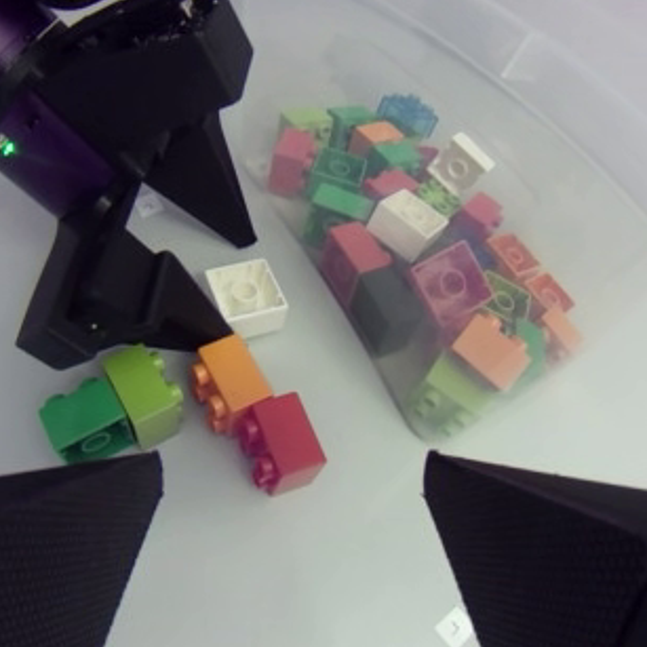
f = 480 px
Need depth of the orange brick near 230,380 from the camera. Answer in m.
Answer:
0.189 m
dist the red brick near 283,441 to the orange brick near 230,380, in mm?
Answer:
33 mm
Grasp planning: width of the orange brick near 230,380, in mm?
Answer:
28 mm
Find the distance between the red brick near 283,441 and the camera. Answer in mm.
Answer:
178 mm
